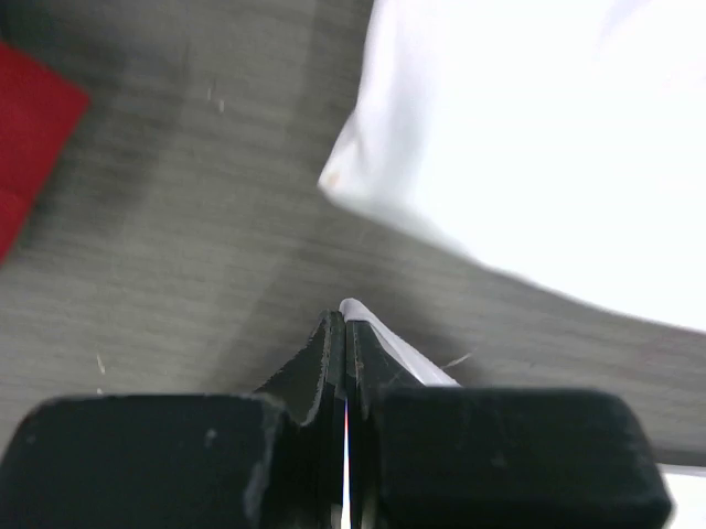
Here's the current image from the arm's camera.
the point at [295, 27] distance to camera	176 mm.
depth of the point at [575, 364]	251 mm.
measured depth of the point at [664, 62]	168 mm.
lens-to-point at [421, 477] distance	30 mm.
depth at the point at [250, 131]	188 mm.
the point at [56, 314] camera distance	209 mm.
